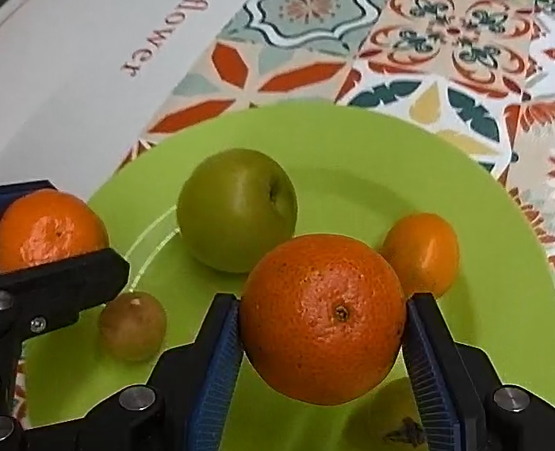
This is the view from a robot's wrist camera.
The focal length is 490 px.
Query: Farther one, the surface at (67, 154) or the surface at (228, 256)?
Result: The surface at (67, 154)
Query: Has the surface at (230, 382) got more than 6 cm of space between it and the camera?
Result: Yes
Query: What depth does the camera see the surface at (503, 37) at?
Result: 26.4 cm
Query: What is the depth value of the surface at (345, 407)?
Result: 17.2 cm
Query: How far off is the surface at (514, 391) from whoever took this picture?
Result: 7.5 cm
Query: Measure the straight-line distance from the surface at (67, 154) to the surface at (345, 407).
Result: 21.5 cm
